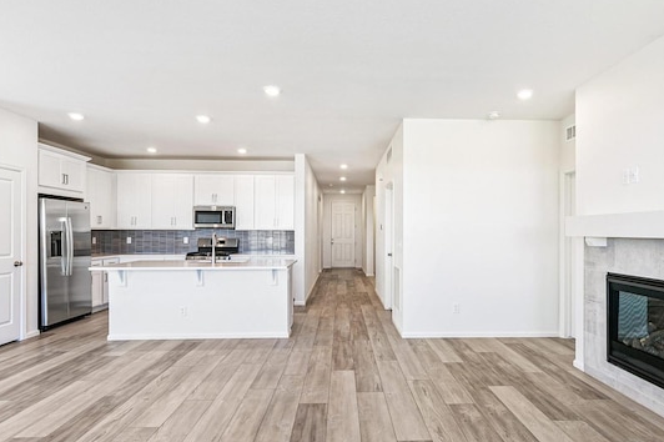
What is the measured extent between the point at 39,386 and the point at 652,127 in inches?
204

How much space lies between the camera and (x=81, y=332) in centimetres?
496

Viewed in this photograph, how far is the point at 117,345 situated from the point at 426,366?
3.43m

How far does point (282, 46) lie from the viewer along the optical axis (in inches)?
111

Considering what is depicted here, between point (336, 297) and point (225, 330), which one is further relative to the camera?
point (336, 297)

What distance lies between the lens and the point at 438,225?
4541 millimetres

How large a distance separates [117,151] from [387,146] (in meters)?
4.60

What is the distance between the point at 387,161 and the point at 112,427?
498 centimetres

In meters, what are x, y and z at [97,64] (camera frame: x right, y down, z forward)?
(-1.89, -1.27, 3.22)

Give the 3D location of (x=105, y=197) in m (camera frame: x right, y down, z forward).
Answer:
(-3.80, -0.38, 6.65)

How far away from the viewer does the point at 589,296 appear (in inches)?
130

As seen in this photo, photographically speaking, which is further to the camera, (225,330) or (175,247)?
(175,247)

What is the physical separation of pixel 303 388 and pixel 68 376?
2121 millimetres

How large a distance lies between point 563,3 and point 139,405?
3886 mm

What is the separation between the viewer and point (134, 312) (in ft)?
15.4

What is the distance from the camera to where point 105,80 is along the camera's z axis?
11.7 ft

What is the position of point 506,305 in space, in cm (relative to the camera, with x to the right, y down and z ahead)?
(213, 103, 448)

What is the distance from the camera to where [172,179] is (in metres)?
7.00

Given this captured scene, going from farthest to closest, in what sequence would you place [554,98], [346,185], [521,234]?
1. [346,185]
2. [521,234]
3. [554,98]

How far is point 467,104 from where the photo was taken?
4015mm

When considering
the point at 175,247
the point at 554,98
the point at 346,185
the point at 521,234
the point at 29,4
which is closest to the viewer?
the point at 29,4

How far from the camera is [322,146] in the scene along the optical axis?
6.08 metres

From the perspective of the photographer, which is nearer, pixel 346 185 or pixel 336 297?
pixel 336 297
